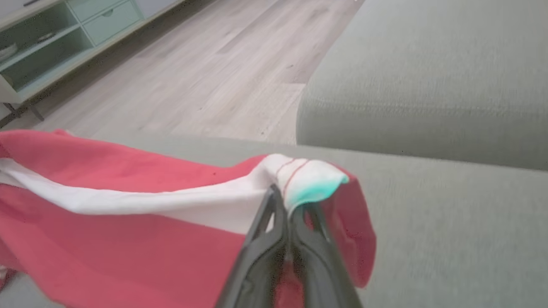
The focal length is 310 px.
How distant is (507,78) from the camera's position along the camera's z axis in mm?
432

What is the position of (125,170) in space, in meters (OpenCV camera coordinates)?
(-0.098, 0.011, 0.208)

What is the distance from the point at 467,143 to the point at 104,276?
47.3 cm

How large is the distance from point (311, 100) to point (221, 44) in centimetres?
155.8

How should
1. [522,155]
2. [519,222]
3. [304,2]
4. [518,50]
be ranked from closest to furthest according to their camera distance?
1. [519,222]
2. [522,155]
3. [518,50]
4. [304,2]

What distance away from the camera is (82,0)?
1943 mm

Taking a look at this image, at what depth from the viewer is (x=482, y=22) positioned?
21.48 inches

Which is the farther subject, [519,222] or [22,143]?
[519,222]

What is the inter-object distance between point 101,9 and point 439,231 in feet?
7.869

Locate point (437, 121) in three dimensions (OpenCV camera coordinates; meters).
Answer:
(0.246, -0.049, 0.460)

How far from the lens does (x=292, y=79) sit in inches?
54.26

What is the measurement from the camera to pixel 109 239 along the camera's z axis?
17.5 cm

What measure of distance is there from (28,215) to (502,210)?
1.221 feet

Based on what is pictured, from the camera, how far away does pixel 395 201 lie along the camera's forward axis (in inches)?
11.95

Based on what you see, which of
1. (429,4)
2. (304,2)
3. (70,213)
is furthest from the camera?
(304,2)

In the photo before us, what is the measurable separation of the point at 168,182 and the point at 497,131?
44.7 cm

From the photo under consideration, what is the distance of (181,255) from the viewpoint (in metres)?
0.153

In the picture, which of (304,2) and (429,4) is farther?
(304,2)

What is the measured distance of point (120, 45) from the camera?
2.599 metres

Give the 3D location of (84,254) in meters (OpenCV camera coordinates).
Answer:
(-0.111, 0.059, 0.181)

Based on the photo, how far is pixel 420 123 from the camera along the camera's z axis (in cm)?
47.3

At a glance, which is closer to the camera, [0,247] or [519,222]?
[0,247]

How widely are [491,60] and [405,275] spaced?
1.318 feet
